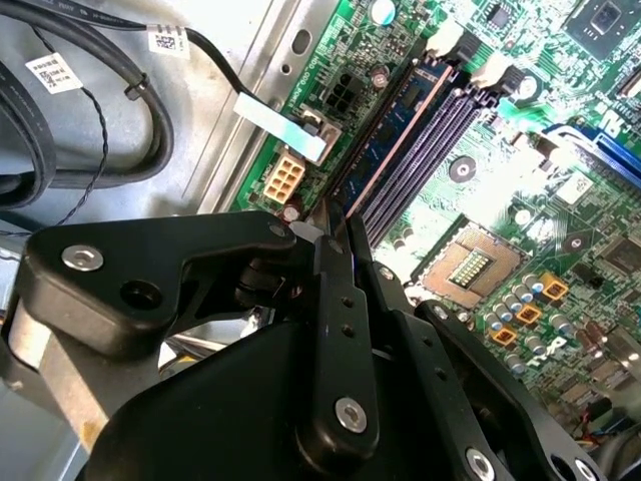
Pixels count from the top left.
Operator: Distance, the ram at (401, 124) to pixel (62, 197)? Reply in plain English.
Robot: Measured in 3D, the distance from the ram at (401, 124) to pixel (62, 197) is 0.157 m.
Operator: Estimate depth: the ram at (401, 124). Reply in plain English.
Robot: From the look of it, the ram at (401, 124) is 0.143 m from the camera.
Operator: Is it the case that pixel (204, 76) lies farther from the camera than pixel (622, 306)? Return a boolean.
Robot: False
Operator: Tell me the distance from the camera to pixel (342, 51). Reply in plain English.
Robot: Seen from the camera, pixel (342, 51) lies at a depth of 0.147 m.
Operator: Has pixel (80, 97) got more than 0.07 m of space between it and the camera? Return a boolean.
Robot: True
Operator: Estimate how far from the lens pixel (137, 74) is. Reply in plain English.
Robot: The depth at pixel (137, 74) is 0.149 m.
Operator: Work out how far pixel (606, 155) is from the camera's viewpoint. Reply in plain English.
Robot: Pixel (606, 155) lies at roughly 0.161 m from the camera.
